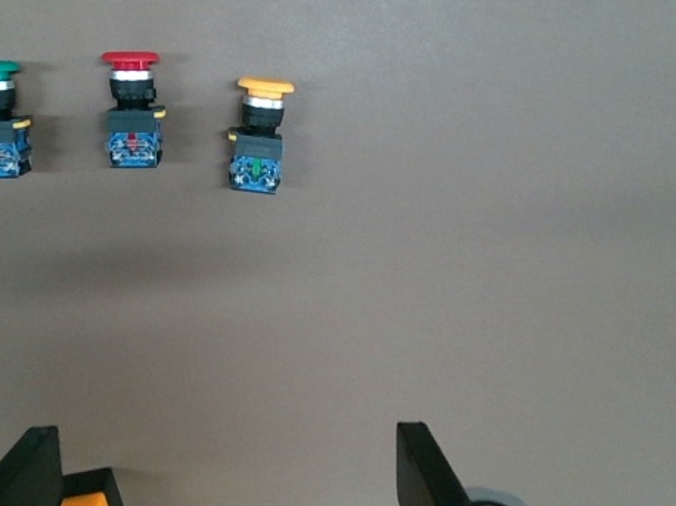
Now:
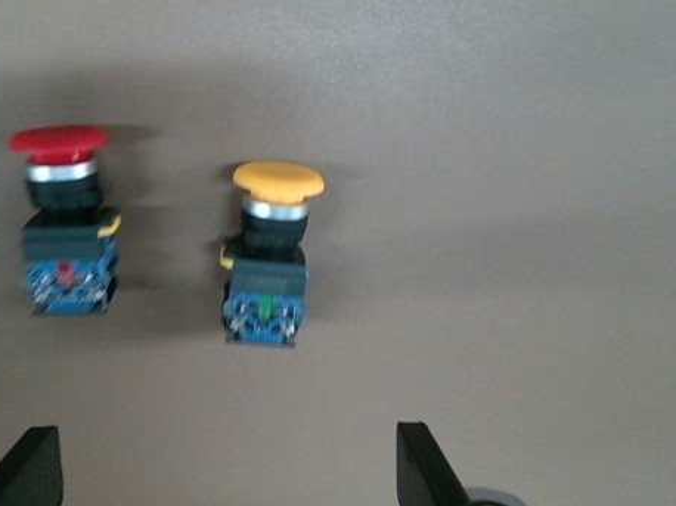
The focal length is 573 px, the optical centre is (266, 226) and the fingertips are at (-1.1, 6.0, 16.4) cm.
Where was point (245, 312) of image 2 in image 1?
[244, 170]
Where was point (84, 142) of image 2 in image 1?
[146, 57]
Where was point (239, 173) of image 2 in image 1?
[242, 80]
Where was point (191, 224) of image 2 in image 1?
[211, 119]
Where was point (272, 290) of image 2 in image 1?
[261, 155]
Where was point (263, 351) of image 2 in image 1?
[255, 197]
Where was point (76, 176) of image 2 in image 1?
[141, 78]
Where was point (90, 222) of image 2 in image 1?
[149, 108]
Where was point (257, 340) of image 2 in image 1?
[251, 189]
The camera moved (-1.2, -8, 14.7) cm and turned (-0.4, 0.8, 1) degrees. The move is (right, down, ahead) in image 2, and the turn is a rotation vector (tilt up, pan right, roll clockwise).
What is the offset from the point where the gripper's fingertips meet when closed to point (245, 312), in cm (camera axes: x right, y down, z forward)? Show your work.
Match in image 1: (244, 170)
Lens distortion: small
With the camera's turn undone = (244, 170) rotated by (0.4, -0.8, -1) degrees = (235, 166)
Parallax in y = 166 - 312 = -146 px
Pixels from centre = 166 - 226 = -60 px
Depth = (focal length × move down - pixels from centre × move ahead) / parallax = (573 × (-8) - (-60) × 14.7) / (-146) = (-4584 - (-882)) / (-146) = -3702 / (-146) = 25.4 cm
Right of the camera = (x - centre x) × depth / focal length = (245 - 266) × 25.4 / 573 = -0.9 cm
Down from the camera = (y - centre y) × depth / focal length = (312 - 226) × 25.4 / 573 = 3.8 cm
From the fingertips = (right, down, depth) - fingertips = (-0.9, 3.8, 25.4) - (-1.1, 6.0, 16.4) = (0.2, -2.2, 9.0) cm
Between the fingers? no
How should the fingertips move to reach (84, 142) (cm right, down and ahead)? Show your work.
Match in image 1: (146, 57)
Lens distortion: small
With the camera's turn undone = (146, 57) rotated by (0.4, -0.8, -1) degrees = (134, 54)
Parallax in y = 54 - 142 = -88 px
Pixels from centre = 54 - 226 = -172 px
Depth = (focal length × move down - pixels from centre × move ahead) / parallax = (573 × (-8) - (-172) × 14.7) / (-88) = (-4584 - (-2528.4)) / (-88) = -2055.6 / (-88) = 23.4 cm
Right of the camera = (x - centre x) × depth / focal length = (84 - 266) × 23.4 / 573 = -7.4 cm
Down from the camera = (y - centre y) × depth / focal length = (142 - 226) × 23.4 / 573 = -3.4 cm
From the fingertips = (right, down, depth) - fingertips = (-7.4, -3.4, 23.4) - (-1.1, 6.0, 16.4) = (-6.3, -9.4, 7.0) cm
Between the fingers? no
